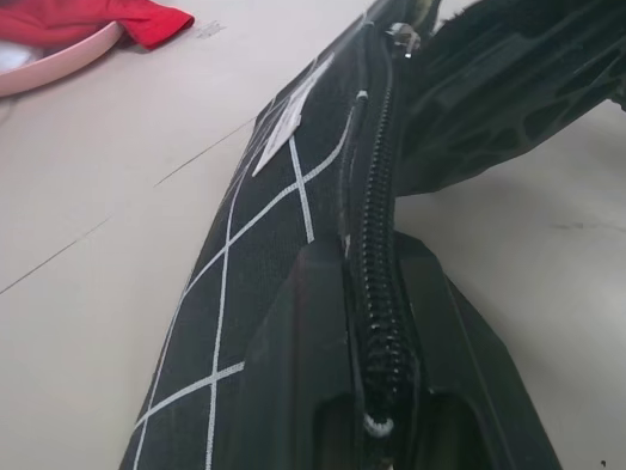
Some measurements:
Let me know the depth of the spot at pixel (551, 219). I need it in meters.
~0.178 m
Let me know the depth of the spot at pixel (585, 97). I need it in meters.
~0.120 m
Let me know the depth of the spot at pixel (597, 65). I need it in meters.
~0.111 m
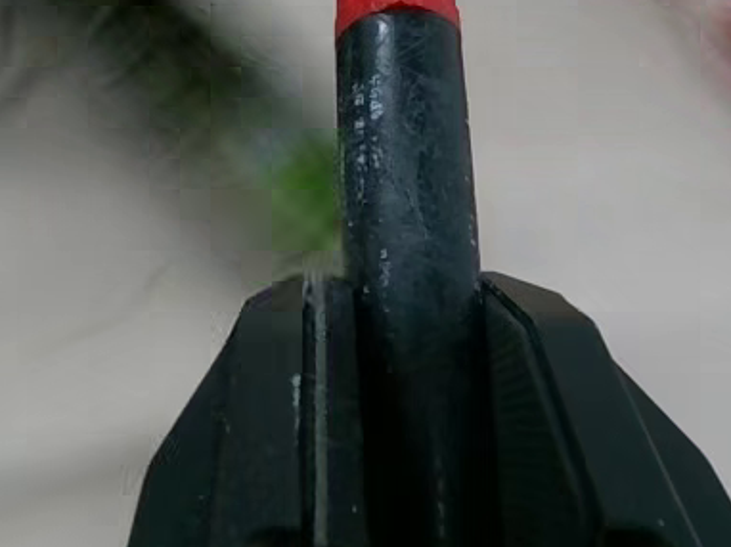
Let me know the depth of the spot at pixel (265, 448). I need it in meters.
~0.063 m
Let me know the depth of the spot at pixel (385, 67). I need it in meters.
~0.098 m
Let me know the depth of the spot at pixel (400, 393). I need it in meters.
~0.081 m
